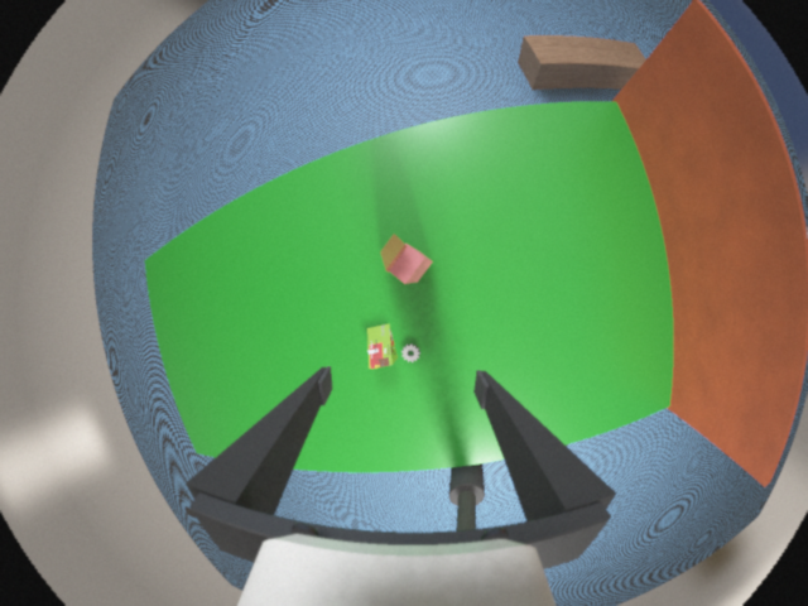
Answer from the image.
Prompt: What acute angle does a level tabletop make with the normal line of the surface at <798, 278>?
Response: about 0°

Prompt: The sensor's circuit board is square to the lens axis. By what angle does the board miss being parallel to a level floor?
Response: about 12°

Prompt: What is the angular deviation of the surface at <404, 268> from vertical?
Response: about 89°

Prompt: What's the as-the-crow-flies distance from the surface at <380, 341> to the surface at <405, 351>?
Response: about 55 millimeters

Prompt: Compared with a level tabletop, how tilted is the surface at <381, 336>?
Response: about 35°

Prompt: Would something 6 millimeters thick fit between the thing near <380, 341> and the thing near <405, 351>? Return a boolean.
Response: true

